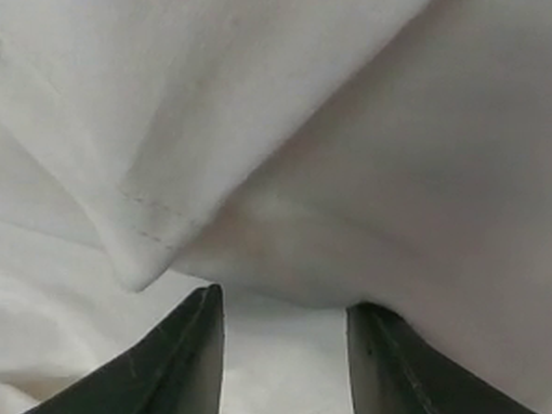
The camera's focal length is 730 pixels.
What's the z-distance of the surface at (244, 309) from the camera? Roughly 15.3cm.
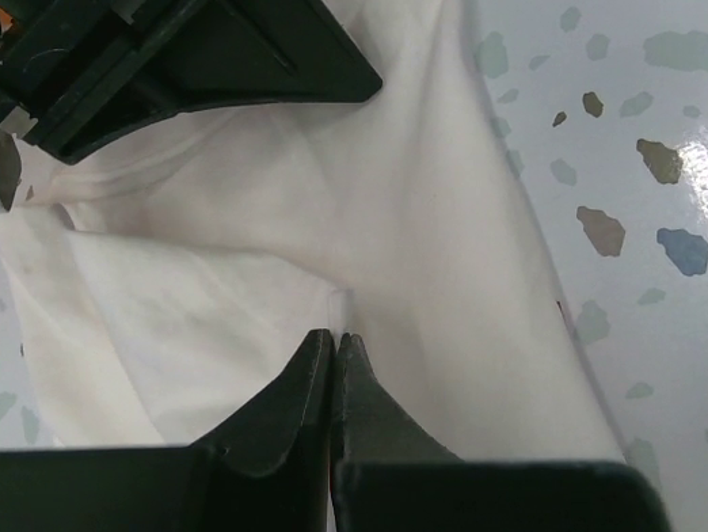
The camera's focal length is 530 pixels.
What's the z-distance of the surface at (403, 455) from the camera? Roughly 7.2cm.
